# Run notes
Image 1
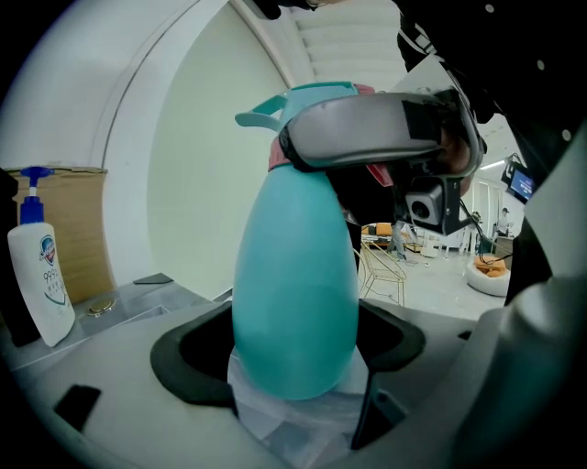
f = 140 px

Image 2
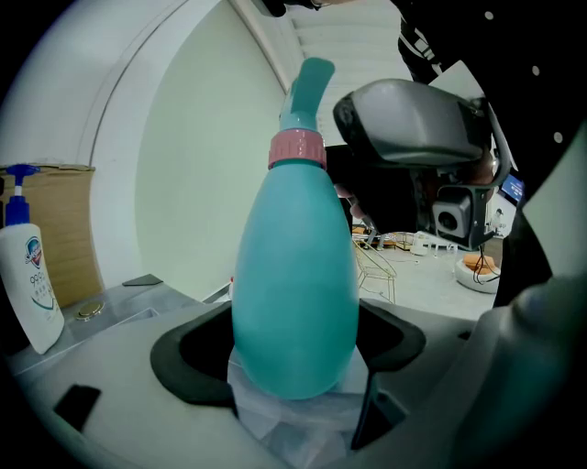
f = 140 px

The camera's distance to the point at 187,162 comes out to 44cm.
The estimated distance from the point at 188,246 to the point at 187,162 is 35cm.
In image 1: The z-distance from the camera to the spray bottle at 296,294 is 7cm.
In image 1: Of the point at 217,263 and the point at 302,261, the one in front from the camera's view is the point at 302,261.
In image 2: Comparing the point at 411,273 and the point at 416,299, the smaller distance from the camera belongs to the point at 416,299.
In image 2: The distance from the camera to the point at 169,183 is 39cm.
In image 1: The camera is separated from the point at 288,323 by 6cm.
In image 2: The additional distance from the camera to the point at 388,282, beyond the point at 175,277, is 144cm.
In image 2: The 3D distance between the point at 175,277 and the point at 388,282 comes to 250cm.
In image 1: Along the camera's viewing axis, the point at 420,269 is 224cm out.
